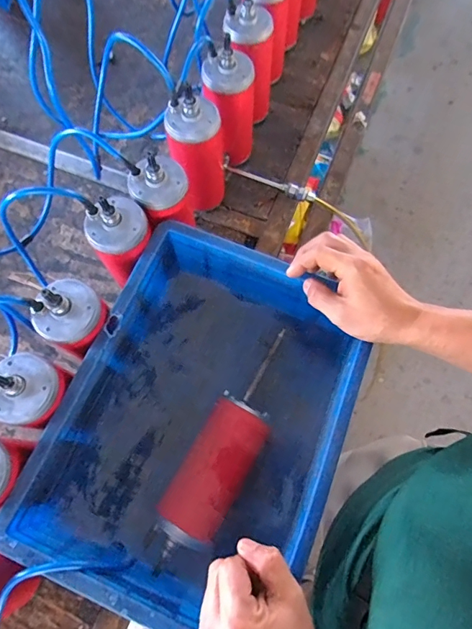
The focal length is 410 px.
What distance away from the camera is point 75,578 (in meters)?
0.389

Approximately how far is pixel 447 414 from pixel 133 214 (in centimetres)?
121.1

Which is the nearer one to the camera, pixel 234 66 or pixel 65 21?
pixel 234 66

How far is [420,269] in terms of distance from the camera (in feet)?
4.958

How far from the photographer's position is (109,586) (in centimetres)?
39.3

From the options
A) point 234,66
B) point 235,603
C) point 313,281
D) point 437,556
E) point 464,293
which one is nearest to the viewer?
point 437,556

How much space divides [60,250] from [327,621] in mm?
607

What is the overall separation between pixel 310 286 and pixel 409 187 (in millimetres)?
1356

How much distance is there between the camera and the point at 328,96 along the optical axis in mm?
786

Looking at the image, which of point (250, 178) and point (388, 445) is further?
point (250, 178)

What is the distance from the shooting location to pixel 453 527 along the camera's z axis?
0.292m

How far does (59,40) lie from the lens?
85.1 cm

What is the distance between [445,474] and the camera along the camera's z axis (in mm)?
368

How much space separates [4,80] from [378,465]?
0.921 m

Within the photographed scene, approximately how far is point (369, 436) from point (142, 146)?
104.7cm

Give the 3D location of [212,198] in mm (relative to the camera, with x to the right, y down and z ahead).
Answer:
(-39, -191, 686)

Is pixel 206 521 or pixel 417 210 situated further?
pixel 417 210

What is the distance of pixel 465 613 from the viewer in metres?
0.247

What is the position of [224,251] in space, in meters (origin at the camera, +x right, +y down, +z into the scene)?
(-0.015, -0.079, 0.516)

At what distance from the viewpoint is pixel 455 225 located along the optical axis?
1.540 m

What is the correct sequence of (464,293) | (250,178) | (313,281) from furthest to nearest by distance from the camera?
1. (464,293)
2. (250,178)
3. (313,281)

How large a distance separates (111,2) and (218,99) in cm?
49.4

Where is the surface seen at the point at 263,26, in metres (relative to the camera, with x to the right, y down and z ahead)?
(0.041, -0.427, 0.614)
